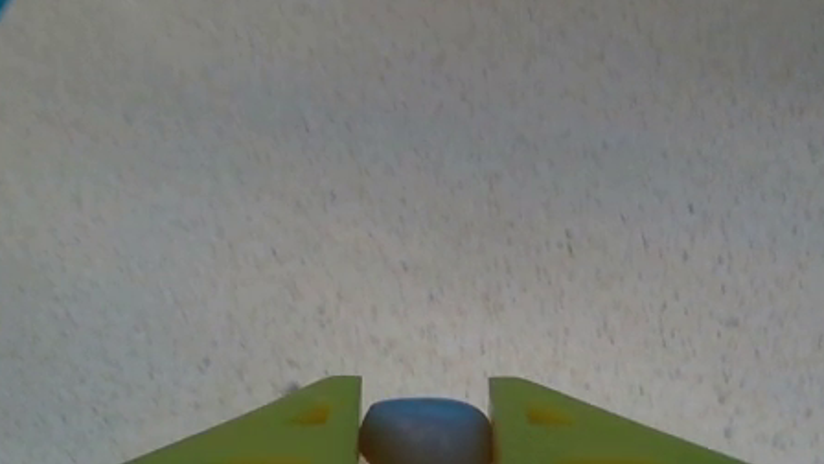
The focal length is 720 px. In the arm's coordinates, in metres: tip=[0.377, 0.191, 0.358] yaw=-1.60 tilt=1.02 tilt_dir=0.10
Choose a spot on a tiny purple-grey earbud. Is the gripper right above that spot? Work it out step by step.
Tiny purple-grey earbud: at (429, 450)
Going straight down, the gripper lands at: (427, 415)
Offset right in the picture ≈ 0.002 m
Offset up in the picture ≈ -0.005 m
Picture right, in the arm's axes = (cos(yaw), sin(yaw)) = (cos(-1.60), sin(-1.60)) = (-0.029, -1.000)
Picture up, in the arm's axes = (-sin(yaw), cos(yaw)) = (1.000, -0.029)
Move = offset right × picture right + offset up × picture up = 0.002 × (-0.029, -1.000) + (-0.005) × (1.000, -0.029) = (-0.005, -0.002) m
Target = tip + move = (0.377, 0.191) + (-0.005, -0.002) = (0.372, 0.189) m
Length of the move = √((-0.005)² + (-0.002)²) = 0.005 m
Lined up (within 0.02 m)? 0.005 < 0.02, so yes
